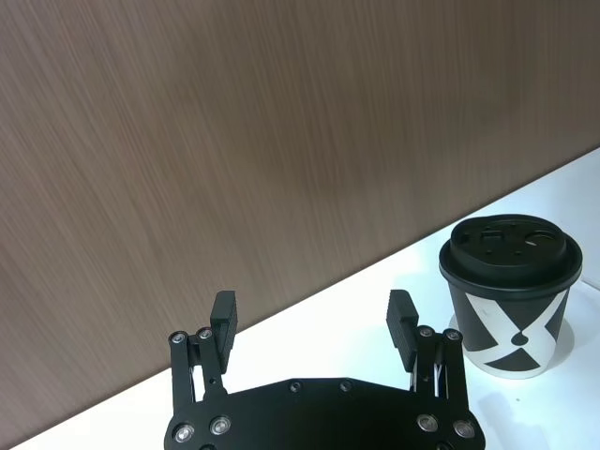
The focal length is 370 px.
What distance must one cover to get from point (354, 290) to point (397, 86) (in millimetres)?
236

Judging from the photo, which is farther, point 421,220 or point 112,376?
point 421,220

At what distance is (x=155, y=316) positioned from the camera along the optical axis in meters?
0.375

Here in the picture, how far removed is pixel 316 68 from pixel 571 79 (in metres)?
0.418

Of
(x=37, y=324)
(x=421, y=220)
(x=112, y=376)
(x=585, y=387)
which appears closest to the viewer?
(x=585, y=387)

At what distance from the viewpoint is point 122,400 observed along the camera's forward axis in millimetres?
374

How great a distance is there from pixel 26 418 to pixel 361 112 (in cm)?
45.7

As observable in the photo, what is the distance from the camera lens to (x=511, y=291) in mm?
230

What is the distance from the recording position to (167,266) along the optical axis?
1.195 ft

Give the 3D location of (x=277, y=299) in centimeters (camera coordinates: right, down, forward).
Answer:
(-2.5, 8.5, 43.0)

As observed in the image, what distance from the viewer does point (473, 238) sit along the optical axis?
266mm

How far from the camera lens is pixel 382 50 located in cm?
39.0

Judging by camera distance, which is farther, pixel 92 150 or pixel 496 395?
pixel 92 150

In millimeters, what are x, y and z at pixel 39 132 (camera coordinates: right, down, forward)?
(-204, -74, 287)

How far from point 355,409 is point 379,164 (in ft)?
1.153

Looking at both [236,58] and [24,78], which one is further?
[236,58]

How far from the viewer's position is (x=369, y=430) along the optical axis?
0.109 meters

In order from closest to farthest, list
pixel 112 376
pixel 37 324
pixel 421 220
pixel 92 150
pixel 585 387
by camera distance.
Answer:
pixel 585 387 < pixel 92 150 < pixel 37 324 < pixel 112 376 < pixel 421 220

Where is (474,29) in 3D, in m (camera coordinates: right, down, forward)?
(0.208, -0.234, 0.433)

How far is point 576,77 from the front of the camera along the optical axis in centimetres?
53.5

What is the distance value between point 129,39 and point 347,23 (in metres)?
0.204

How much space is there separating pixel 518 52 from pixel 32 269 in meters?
0.599

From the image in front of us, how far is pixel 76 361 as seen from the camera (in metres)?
0.356
